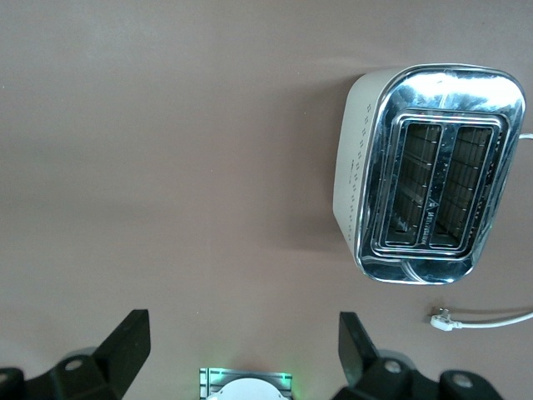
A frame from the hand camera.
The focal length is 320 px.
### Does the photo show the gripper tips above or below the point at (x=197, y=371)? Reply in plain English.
The gripper tips appear above the point at (x=197, y=371) in the photo.

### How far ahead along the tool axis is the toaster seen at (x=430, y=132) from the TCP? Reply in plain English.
18.9 centimetres in the pointing direction.

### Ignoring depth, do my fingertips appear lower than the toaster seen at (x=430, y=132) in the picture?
Yes.

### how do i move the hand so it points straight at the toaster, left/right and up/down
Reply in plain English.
Roughly 18.4 centimetres to the right and 11.1 centimetres up.

